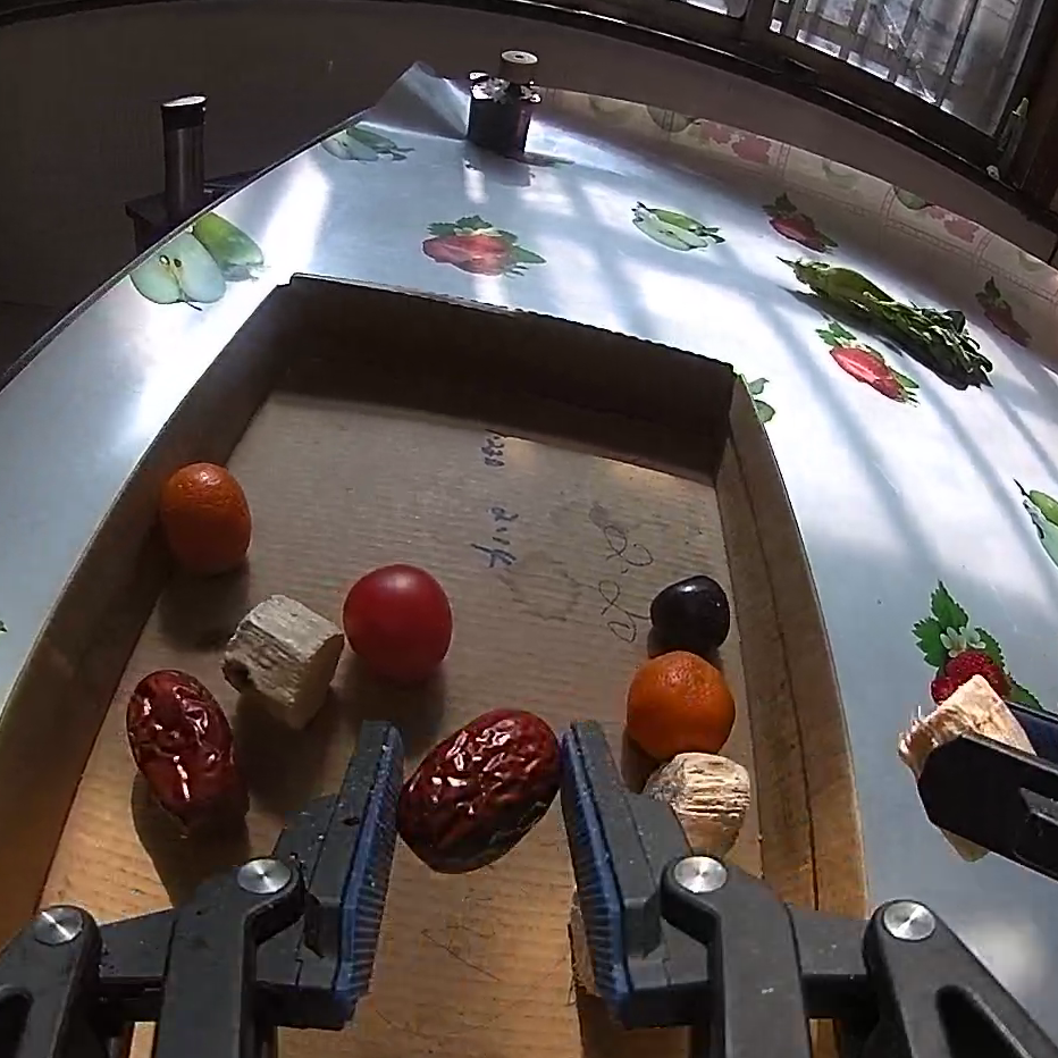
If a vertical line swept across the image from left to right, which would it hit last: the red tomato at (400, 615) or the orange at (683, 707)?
the orange
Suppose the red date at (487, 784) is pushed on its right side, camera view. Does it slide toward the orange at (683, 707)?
no
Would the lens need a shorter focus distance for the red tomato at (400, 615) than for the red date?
no
